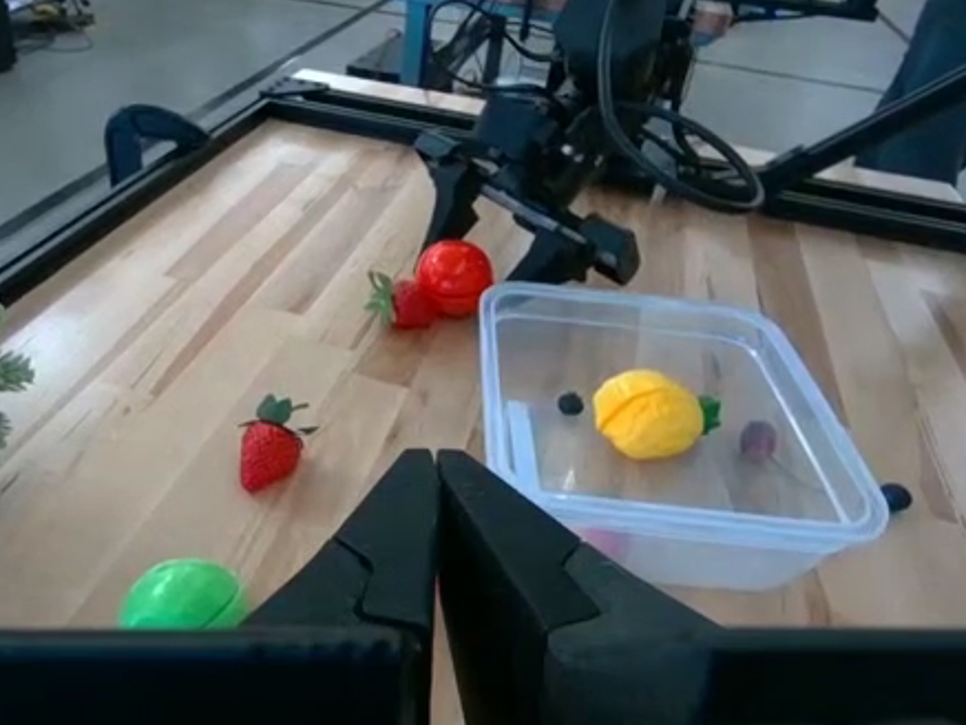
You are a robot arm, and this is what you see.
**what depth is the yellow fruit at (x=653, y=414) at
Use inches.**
The z-distance from the camera to the yellow fruit at (x=653, y=414) is 15.0 in.

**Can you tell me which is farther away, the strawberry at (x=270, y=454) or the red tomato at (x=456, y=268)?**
Of the strawberry at (x=270, y=454) and the red tomato at (x=456, y=268), the one with the larger depth is the red tomato.

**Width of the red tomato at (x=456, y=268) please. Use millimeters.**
Side to side, the width of the red tomato at (x=456, y=268) is about 51 mm.

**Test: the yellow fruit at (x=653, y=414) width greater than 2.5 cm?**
Yes.

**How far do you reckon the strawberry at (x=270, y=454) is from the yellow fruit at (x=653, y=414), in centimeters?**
The distance of the strawberry at (x=270, y=454) from the yellow fruit at (x=653, y=414) is about 20.3 cm.

